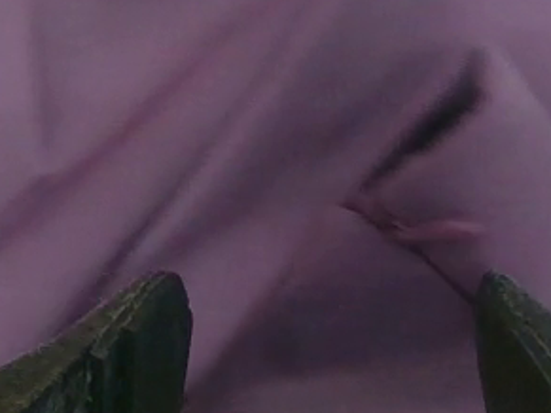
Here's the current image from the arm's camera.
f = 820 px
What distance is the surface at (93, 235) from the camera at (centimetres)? ~23.1 cm.
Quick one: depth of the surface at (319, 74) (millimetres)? ~208 mm.
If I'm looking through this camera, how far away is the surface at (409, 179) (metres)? ~0.208 m.
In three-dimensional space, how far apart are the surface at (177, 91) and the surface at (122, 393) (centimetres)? ~12.8 cm.
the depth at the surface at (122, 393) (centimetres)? ~11.0 cm.
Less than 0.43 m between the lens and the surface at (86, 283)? Yes.
